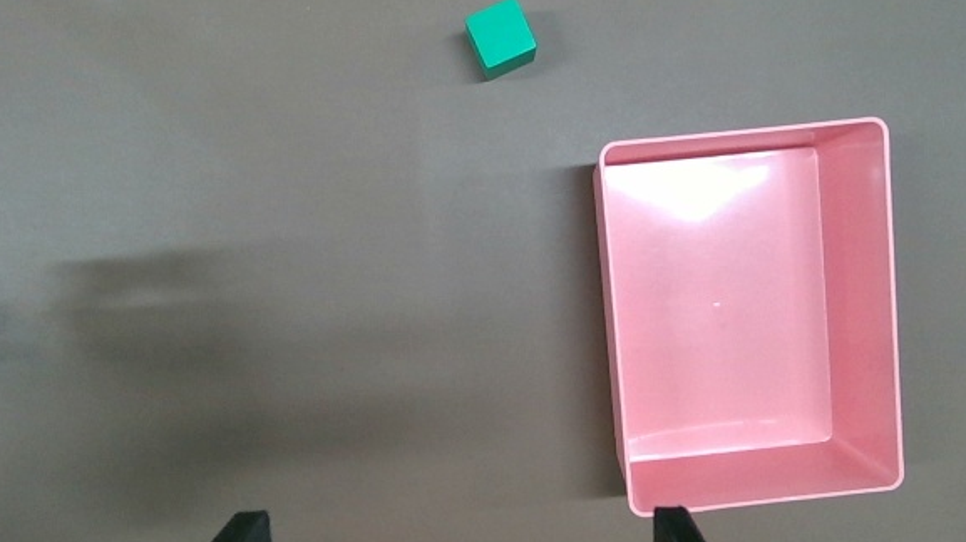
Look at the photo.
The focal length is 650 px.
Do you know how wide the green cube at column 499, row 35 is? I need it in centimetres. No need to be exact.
About 5 cm across.
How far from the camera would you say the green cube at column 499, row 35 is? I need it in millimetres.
About 562 mm.
